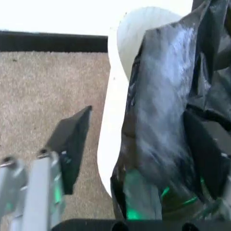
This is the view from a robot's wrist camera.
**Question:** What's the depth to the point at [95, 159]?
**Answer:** 405 mm.

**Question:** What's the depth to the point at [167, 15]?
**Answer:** 301 mm.

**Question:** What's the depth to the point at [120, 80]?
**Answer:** 199 mm.

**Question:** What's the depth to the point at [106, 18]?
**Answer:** 531 mm.

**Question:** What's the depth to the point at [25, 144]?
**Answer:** 376 mm.

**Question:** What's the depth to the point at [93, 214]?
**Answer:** 344 mm.

